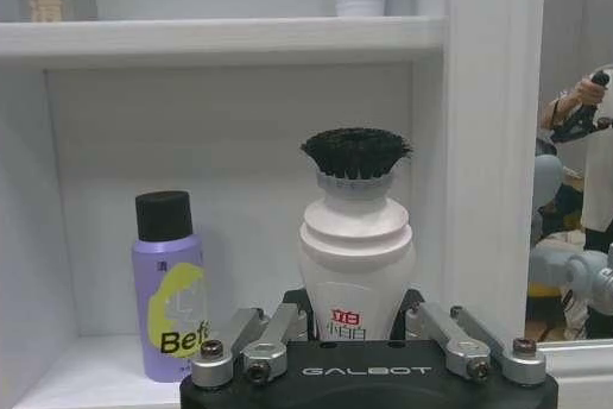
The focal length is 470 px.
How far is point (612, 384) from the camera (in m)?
0.274
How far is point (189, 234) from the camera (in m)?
0.306
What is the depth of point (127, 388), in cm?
29.9
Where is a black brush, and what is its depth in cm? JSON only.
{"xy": [353, 151], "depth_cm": 15.8}
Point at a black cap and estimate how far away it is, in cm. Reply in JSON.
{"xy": [163, 211], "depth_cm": 29.2}
